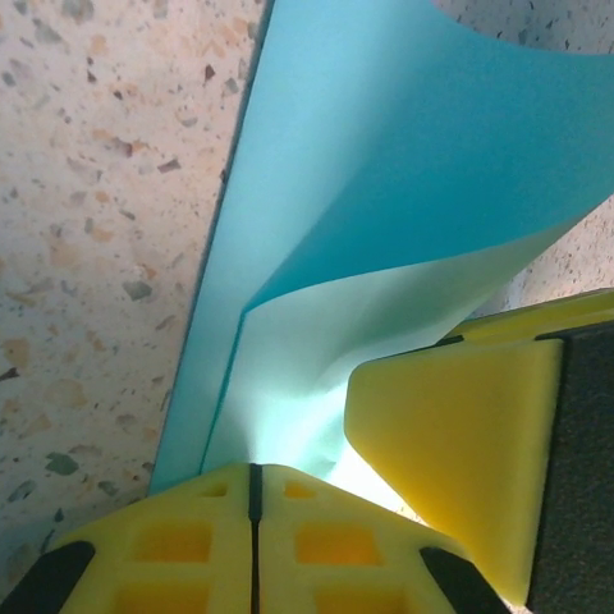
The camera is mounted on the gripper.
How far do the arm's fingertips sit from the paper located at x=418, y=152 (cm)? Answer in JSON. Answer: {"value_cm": 7.5}
